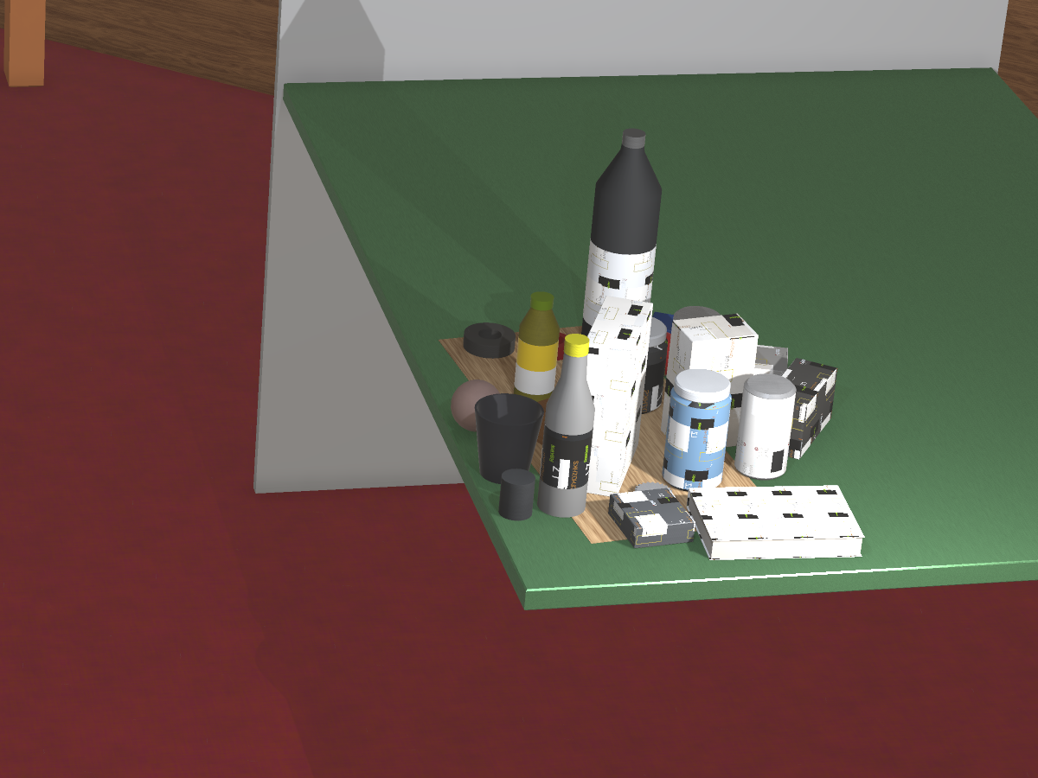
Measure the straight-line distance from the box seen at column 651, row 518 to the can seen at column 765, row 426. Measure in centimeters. Roughly 23 cm
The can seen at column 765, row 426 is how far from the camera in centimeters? Roughly 470 cm
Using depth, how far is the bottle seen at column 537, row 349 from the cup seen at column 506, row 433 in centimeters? Roughly 23 cm
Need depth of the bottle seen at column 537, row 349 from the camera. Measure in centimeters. Roughly 484 cm
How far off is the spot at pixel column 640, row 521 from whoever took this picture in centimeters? Roughly 456 cm
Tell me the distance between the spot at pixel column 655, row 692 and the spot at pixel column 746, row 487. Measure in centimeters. Roughly 104 cm
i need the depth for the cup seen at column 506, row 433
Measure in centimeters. Roughly 463 cm
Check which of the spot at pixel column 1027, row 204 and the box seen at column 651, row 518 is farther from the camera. The spot at pixel column 1027, row 204
